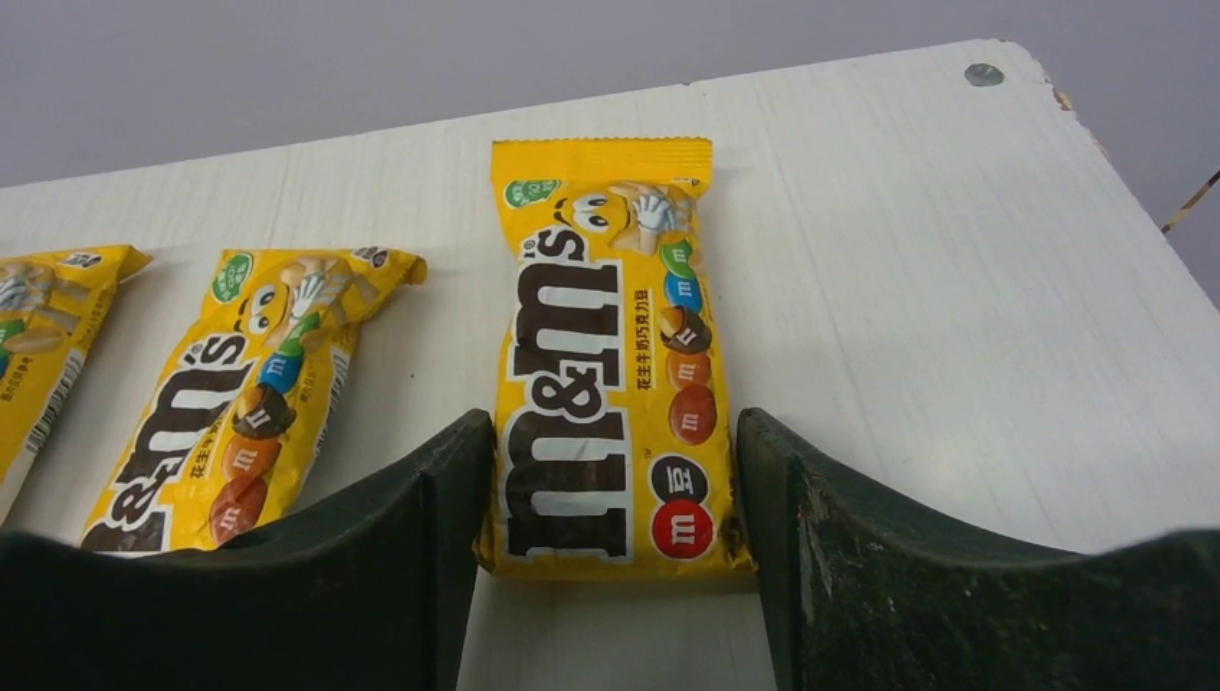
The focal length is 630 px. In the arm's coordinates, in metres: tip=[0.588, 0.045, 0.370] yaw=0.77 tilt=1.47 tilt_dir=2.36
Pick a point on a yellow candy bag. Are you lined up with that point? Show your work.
Yellow candy bag: pixel (56, 284)
Spot straight below the gripper: (614, 419)
Offset right in the image ≈ -0.158 m
Offset up in the image ≈ 0.044 m
Image right, in the arm's axes = (cos(yaw), sin(yaw)) = (cos(0.77), sin(0.77)) = (0.718, 0.696)
Image up, in the arm's axes = (-sin(yaw), cos(yaw)) = (-0.696, 0.718)
Move = offset right × image right + offset up × image up = -0.158 × (0.718, 0.696) + 0.044 × (-0.696, 0.718) = (-0.144, -0.078) m
Goal = tip + move = (0.588, 0.045) + (-0.144, -0.078) = (0.444, -0.033) m
Length of the move = √((-0.144)² + (-0.078)²) = 0.164 m
Lined up (within 0.02 m)? 0.164 ≥ 0.02, so no
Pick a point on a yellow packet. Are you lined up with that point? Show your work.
Yellow packet: pixel (226, 442)
Spot straight below the gripper: (614, 419)
Offset right in the image ≈ -0.084 m
Offset up in the image ≈ -0.010 m
Image right, in the arm's axes = (cos(yaw), sin(yaw)) = (cos(0.77), sin(0.77)) = (0.718, 0.696)
Image up, in the arm's axes = (-sin(yaw), cos(yaw)) = (-0.696, 0.718)
Move = offset right × image right + offset up × image up = -0.084 × (0.718, 0.696) + (-0.010) × (-0.696, 0.718) = (-0.053, -0.066) m
Goal = tip + move = (0.588, 0.045) + (-0.053, -0.066) = (0.535, -0.021) m
Length of the move = √((-0.053)² + (-0.066)²) = 0.085 m
Lined up (within 0.02 m)? 0.085 ≥ 0.02, so no
